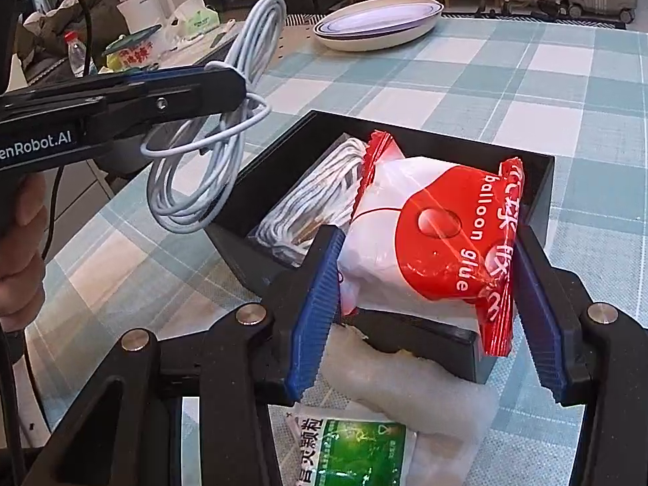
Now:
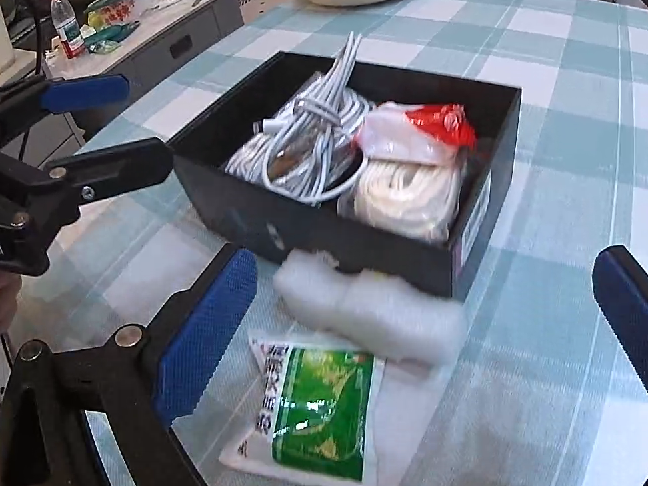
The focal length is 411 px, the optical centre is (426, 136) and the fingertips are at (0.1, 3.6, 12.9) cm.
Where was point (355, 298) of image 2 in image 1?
[388, 375]
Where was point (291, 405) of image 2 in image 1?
[327, 475]
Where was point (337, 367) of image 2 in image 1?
[371, 439]
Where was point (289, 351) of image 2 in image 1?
[324, 424]
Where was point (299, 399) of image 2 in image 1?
[335, 469]
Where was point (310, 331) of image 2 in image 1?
[345, 401]
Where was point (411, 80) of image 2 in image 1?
[438, 143]
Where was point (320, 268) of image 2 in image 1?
[354, 343]
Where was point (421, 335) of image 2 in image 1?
[451, 413]
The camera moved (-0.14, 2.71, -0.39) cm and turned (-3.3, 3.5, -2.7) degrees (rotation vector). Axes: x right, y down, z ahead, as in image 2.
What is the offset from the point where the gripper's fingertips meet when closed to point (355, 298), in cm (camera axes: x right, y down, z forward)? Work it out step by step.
Same point in image 1: (388, 375)
Lens distortion: too large to triangulate
Estimated depth: about 16.2 cm
Right of the camera: about -3.0 cm
Down from the camera: about 6.9 cm
From the fingertips = (right, down, depth) - fingertips = (-3.0, 6.9, 16.2) - (0.1, 3.6, 12.9) = (-3.1, 3.3, 3.3) cm
Between the fingers? no
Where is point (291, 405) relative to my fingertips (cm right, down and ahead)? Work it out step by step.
Same point in image 1: (327, 475)
Lens distortion: too large to triangulate
Estimated depth: about 14.6 cm
Right of the camera: about -6.0 cm
Down from the camera: about 11.9 cm
From the fingertips = (right, down, depth) - fingertips = (-6.0, 11.9, 14.6) - (0.1, 3.6, 12.9) = (-6.1, 8.3, 1.7) cm
Between the fingers? no
